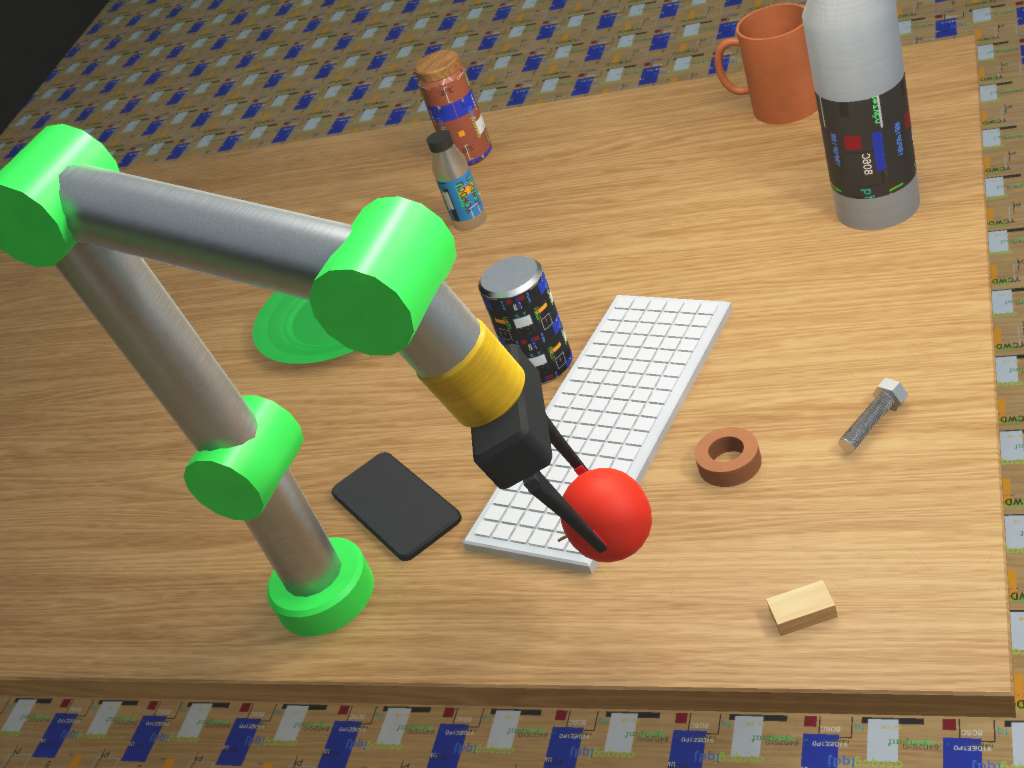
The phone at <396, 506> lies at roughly 1.2m from the camera.
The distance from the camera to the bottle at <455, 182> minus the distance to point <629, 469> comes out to 0.4m.
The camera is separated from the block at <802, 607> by 1.0m.
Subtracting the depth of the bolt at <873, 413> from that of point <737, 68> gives 1.9m.
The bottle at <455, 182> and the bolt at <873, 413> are 0.6m apart.
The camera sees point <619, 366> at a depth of 1.3m.
